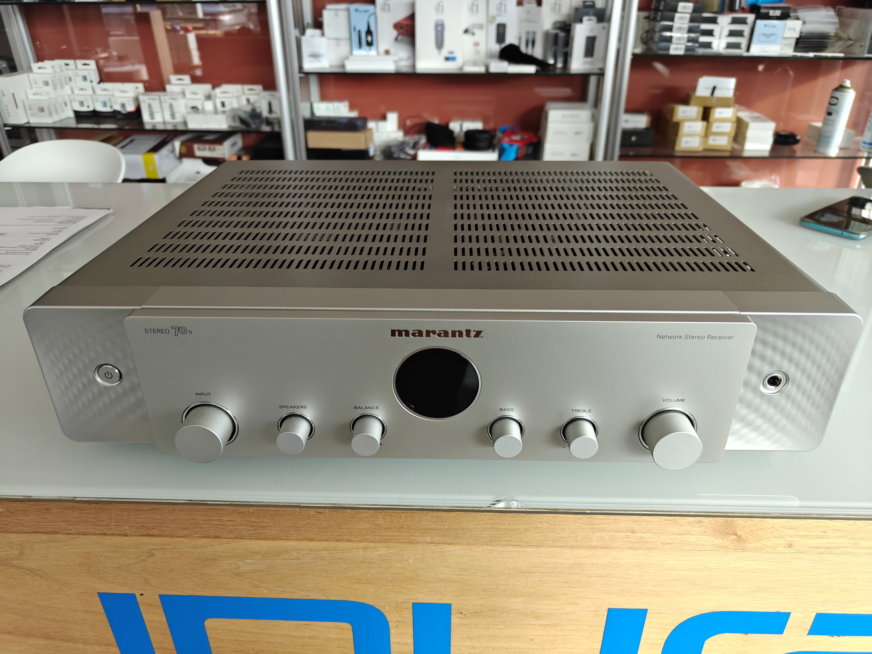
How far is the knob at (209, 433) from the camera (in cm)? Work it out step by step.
Endpoints: (221, 407), (187, 459)
Actual size: about 3.4 cm
Size in the image = sqrt((221 - 187)^2 + (459 - 407)^2) = 62 px
Focal length: about 600 px
Depth = focal length * actual size / size in the image = 600 * 3.4 / 62 = 32.9 cm
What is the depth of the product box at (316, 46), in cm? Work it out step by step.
Endpoints: (312, 28), (315, 69)
Actual size: about 13.4 cm
Size in the image = sqrt((315 - 312)^2 + (69 - 28)^2) = 41 px
Depth = focal length * actual size / size in the image = 600 * 13.4 / 41 = 196.1 cm
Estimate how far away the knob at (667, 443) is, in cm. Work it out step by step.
Endpoints: (656, 413), (685, 467)
Actual size: about 3.4 cm
Size in the image = sqrt((685 - 656)^2 + (467 - 413)^2) = 61 px
Depth = focal length * actual size / size in the image = 600 * 3.4 / 61 = 33.4 cm
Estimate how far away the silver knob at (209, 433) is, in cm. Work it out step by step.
Endpoints: (221, 407), (187, 459)
Actual size: about 3.4 cm
Size in the image = sqrt((221 - 187)^2 + (459 - 407)^2) = 62 px
Depth = focal length * actual size / size in the image = 600 * 3.4 / 62 = 32.9 cm
